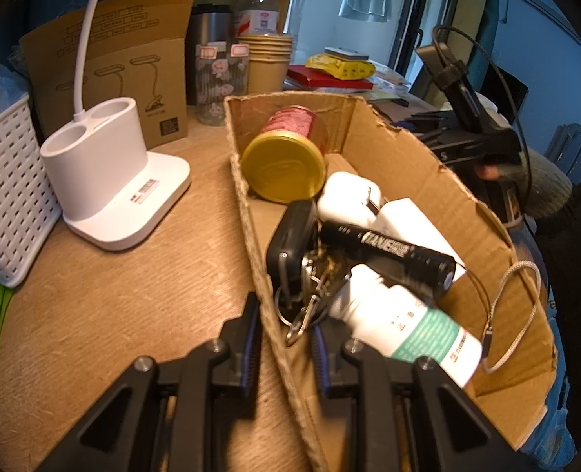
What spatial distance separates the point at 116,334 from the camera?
0.331 feet

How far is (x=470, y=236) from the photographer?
0.114 metres

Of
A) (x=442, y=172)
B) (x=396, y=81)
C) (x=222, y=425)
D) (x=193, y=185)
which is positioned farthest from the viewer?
(x=396, y=81)

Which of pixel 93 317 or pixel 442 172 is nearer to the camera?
pixel 93 317

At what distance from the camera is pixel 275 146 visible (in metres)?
0.142

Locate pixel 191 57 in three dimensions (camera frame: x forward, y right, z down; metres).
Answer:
(0.238, -0.131, -0.243)

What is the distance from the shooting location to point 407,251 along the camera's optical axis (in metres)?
0.097

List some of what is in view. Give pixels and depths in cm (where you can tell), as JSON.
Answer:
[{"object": "white bottle", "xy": [405, 325], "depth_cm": 8.5}, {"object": "cardboard box", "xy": [260, 261]}, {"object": "black flashlight", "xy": [389, 249], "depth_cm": 10.3}, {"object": "gold-lidded can", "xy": [287, 159], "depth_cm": 14.8}]

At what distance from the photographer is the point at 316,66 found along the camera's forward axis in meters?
0.378

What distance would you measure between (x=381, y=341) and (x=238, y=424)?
0.256ft

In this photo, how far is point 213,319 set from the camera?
12.0 cm

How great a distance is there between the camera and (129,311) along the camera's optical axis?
0.112 metres

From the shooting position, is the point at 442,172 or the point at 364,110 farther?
the point at 364,110

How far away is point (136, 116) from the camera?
145mm

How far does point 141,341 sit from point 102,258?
6.9cm

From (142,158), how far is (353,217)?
0.577ft

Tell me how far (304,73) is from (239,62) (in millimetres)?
205

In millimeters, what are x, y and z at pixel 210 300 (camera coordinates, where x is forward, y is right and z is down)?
(127, -45, 37)
